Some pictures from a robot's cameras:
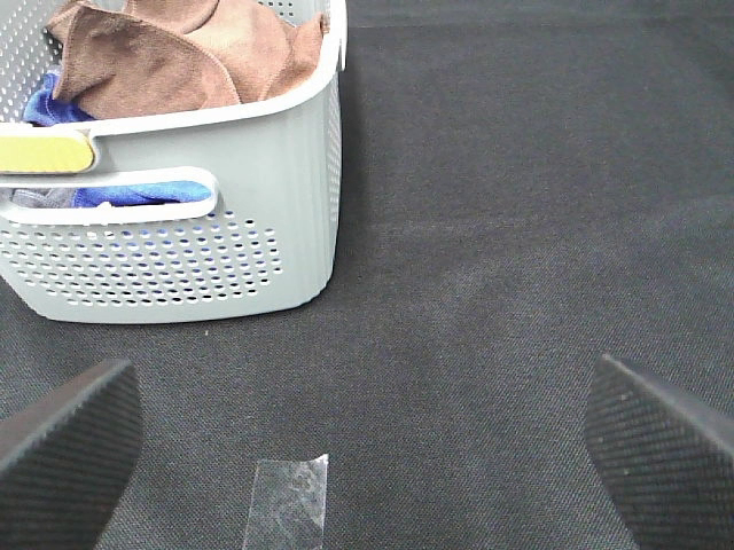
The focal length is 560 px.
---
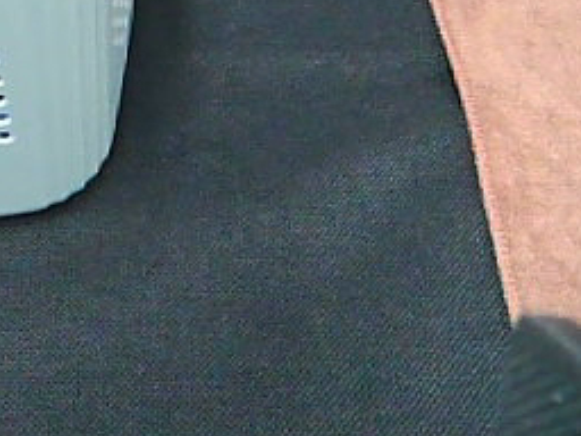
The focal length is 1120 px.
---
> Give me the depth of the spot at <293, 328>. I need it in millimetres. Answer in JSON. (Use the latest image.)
{"estimate_mm": 406}
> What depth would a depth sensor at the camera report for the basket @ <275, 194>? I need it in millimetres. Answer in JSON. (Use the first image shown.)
{"estimate_mm": 325}
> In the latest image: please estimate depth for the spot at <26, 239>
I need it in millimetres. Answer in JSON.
{"estimate_mm": 416}
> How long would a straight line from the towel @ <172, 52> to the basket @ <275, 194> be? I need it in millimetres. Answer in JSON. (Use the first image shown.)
{"estimate_mm": 207}
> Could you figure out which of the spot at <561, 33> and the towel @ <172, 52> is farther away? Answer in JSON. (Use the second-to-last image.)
{"estimate": "spot at <561, 33>"}
